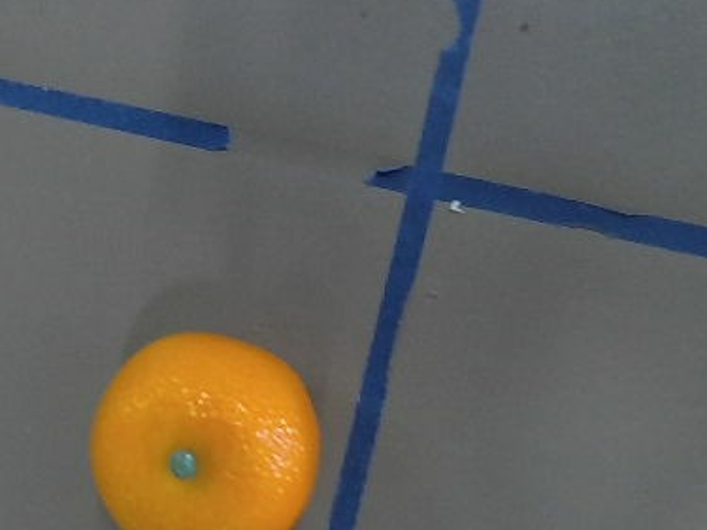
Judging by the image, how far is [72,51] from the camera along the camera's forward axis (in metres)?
0.326

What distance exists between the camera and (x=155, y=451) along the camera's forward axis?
10.57 inches

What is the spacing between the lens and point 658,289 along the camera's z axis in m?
0.300

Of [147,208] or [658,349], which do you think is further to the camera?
[147,208]

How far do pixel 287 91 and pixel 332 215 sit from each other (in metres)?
0.048

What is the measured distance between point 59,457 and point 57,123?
0.129 metres

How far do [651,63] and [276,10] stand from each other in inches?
5.08

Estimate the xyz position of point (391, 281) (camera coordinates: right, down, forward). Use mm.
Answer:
(13, 6, 312)

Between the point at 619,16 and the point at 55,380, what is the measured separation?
24.2cm

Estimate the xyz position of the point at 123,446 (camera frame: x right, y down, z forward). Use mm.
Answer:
(-73, 58, 272)

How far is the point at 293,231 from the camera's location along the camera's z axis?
0.316m

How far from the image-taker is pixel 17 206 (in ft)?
1.085

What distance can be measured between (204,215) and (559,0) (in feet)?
0.470

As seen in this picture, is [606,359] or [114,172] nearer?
[606,359]

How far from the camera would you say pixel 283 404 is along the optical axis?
0.277 m

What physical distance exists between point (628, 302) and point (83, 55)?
0.708 ft

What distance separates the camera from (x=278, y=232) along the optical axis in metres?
0.317

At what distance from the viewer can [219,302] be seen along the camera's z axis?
321 millimetres

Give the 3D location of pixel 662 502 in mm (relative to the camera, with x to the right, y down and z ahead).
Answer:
(105, 81, 301)

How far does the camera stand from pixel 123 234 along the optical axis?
0.325 m
